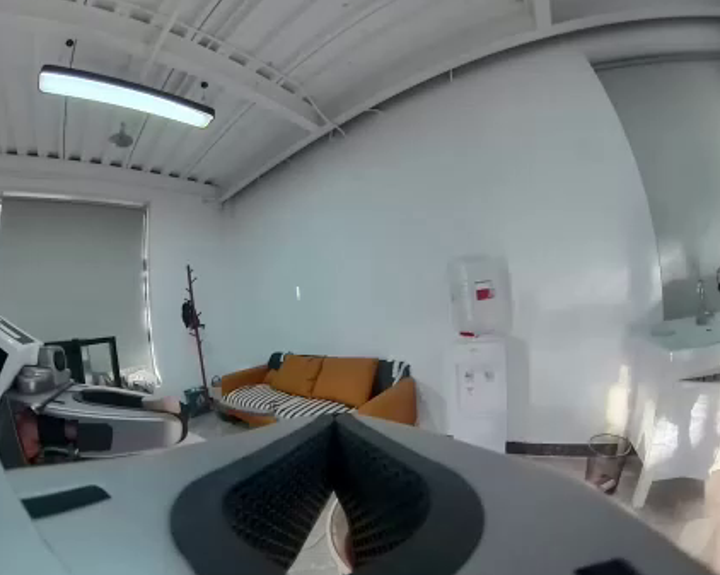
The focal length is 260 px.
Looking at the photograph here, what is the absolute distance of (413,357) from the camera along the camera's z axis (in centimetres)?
186.2

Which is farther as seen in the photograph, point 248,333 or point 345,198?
point 248,333

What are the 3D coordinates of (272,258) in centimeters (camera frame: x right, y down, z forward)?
(-97.1, -32.5, 273.8)

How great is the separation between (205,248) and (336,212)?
1.937 m

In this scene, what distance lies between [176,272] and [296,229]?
160.2 centimetres

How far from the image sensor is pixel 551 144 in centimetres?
129.6

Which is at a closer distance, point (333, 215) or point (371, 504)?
point (371, 504)

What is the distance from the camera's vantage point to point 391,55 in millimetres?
1519

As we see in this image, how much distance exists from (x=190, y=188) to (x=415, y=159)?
2.749 meters

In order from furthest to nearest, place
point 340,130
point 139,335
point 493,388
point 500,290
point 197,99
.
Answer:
point 139,335
point 340,130
point 197,99
point 500,290
point 493,388

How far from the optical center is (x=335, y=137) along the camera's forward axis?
7.300 feet

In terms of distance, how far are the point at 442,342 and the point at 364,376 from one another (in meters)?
0.623

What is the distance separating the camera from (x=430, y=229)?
1.775 m

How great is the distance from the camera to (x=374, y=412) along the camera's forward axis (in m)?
1.403

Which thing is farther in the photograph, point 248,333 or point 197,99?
point 248,333

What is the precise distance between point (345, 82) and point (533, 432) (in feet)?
9.469

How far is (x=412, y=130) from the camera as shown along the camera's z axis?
1.813m

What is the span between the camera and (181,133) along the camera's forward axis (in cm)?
191.5

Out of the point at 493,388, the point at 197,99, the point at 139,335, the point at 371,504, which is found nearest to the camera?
the point at 371,504

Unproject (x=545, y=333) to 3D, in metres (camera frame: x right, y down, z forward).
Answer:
(1.122, 0.274, 1.378)

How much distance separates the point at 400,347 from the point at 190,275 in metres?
2.280

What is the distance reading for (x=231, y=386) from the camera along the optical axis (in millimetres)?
2227

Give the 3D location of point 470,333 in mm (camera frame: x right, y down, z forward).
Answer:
(632, 262, 1415)
